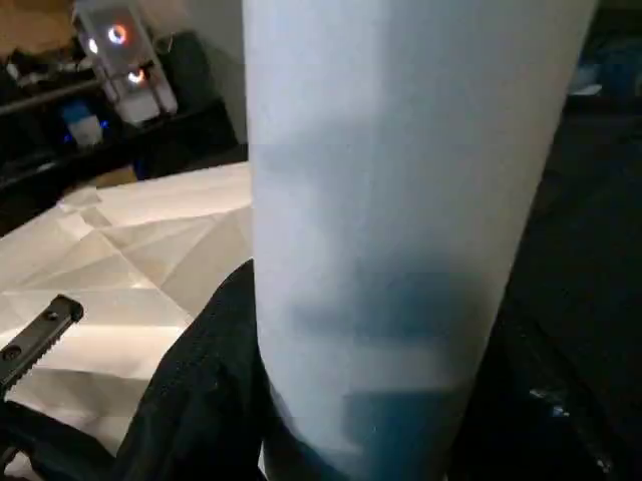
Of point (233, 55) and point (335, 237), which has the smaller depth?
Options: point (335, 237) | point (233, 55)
point (335, 237)
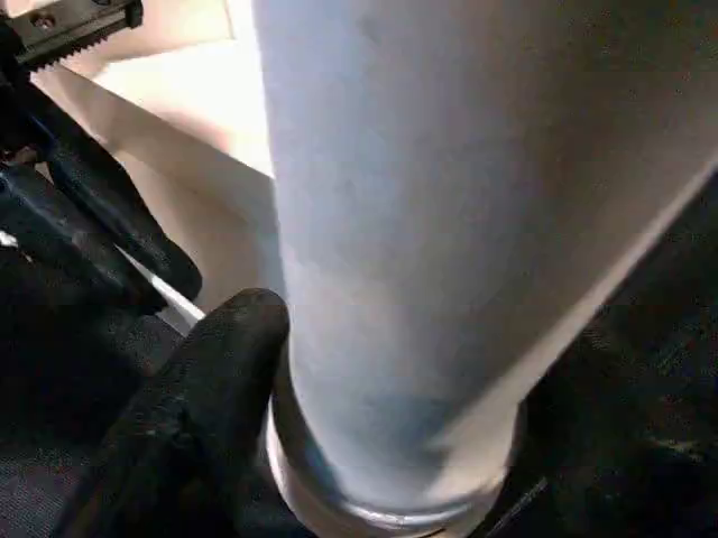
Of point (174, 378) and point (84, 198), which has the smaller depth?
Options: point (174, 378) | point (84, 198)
point (174, 378)
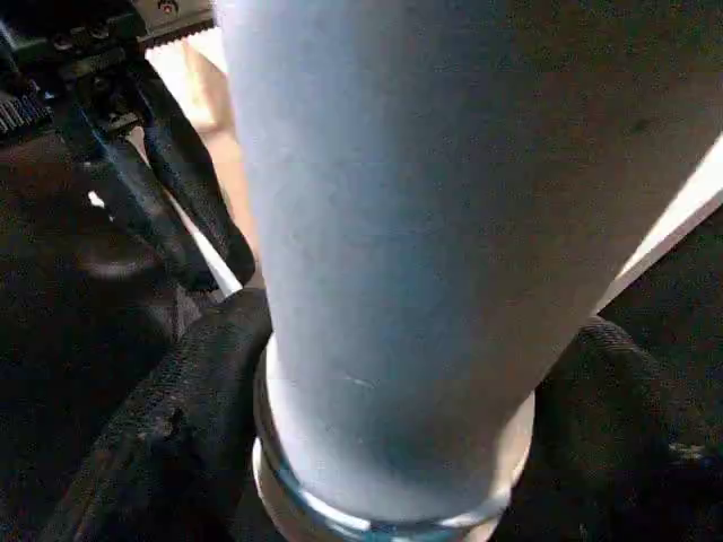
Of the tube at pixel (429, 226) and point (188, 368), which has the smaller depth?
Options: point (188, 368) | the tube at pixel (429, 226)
the tube at pixel (429, 226)
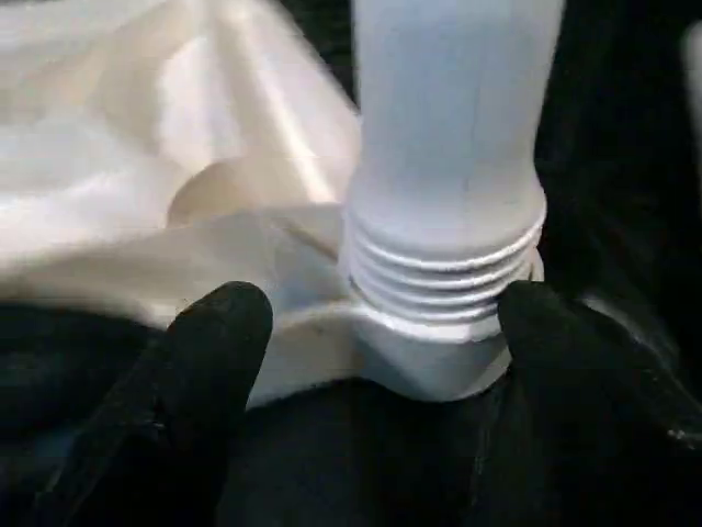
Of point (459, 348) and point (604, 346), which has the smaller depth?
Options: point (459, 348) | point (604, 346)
point (604, 346)
